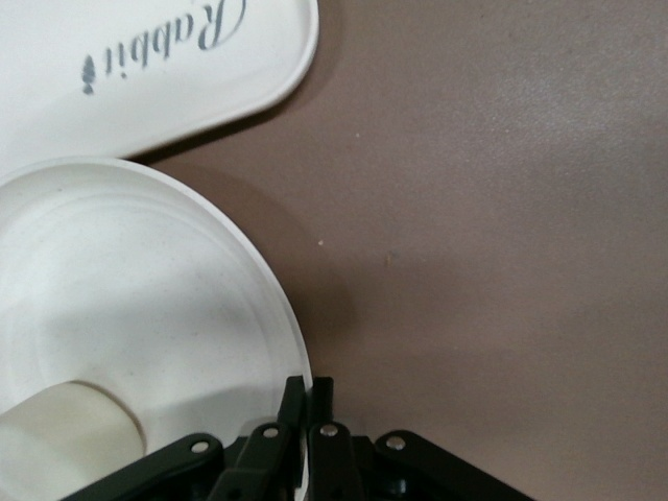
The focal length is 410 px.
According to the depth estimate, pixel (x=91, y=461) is 161 mm from the camera.
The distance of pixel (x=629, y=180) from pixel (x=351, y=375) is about 134 mm.
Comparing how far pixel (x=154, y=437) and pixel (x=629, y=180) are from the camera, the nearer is pixel (x=629, y=180).
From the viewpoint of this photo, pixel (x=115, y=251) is 179 mm away.
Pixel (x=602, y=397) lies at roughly 159 mm from the camera.
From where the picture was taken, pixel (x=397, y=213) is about 167 mm away.
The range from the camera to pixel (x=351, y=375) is 178 mm.
